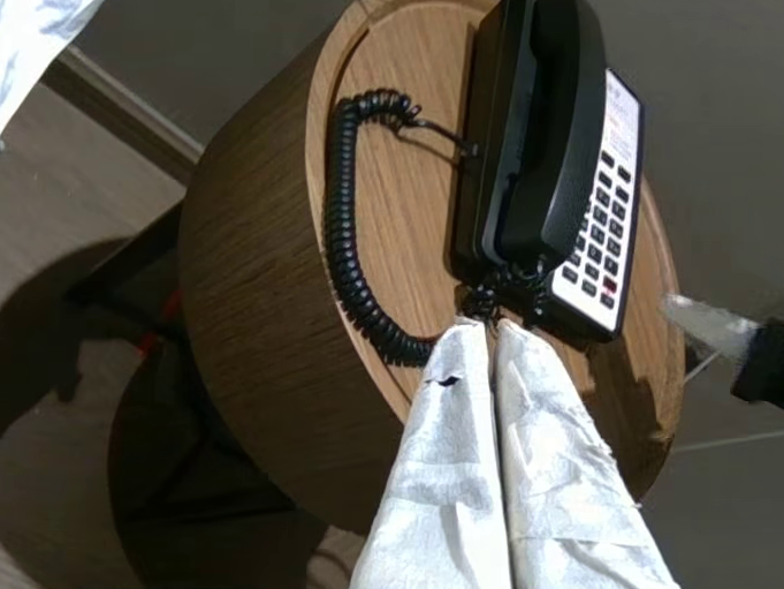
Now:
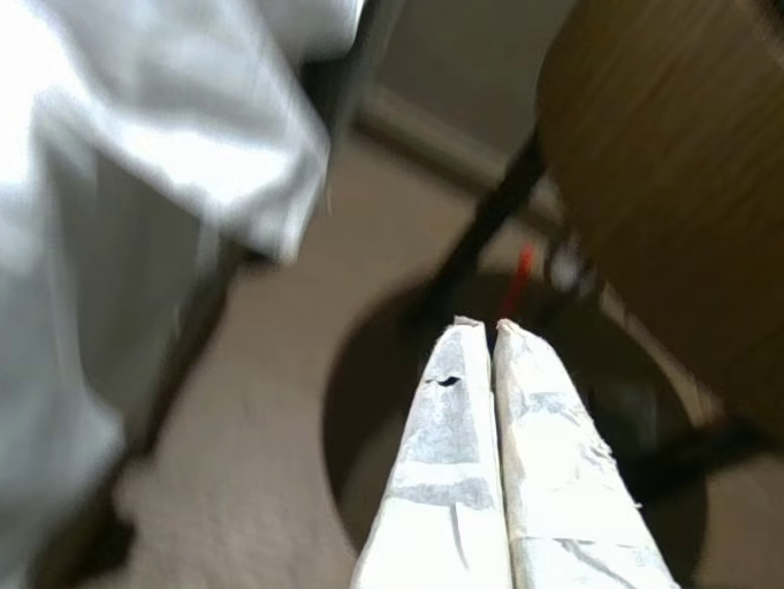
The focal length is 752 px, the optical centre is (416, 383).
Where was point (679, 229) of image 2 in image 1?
[264, 384]
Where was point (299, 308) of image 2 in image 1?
out of view
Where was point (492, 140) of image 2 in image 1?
[194, 119]
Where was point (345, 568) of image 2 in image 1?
out of view
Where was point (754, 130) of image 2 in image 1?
[314, 345]
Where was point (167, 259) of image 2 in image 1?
out of view
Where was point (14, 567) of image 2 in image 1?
out of view
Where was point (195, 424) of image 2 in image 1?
out of view
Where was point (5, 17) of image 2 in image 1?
out of view
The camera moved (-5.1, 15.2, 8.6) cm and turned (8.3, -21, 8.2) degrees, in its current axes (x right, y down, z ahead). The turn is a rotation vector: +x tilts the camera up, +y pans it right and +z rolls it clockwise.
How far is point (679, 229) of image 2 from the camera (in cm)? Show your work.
In image 1: (264, 384)
Lens distortion: small
Corrected for the turn = (264, 384) rotated by (-8.3, 21, -8.2) degrees = (552, 496)
Disparity in y = 496 − 229 = 267 px
Pixels from centre = 496 − 383 = 113 px
Depth = (focal length × move down − pixels from centre × move ahead) ÷ disparity = (752 × 15.2 − 113 × 8.6) ÷ 267 = (11430.4 − 971.8) ÷ 267 = 10458.6 ÷ 267 = 39.2 cm
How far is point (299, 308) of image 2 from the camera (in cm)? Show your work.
In image 1: out of view, so can't triangulate
Depth ≈ 92.4 cm
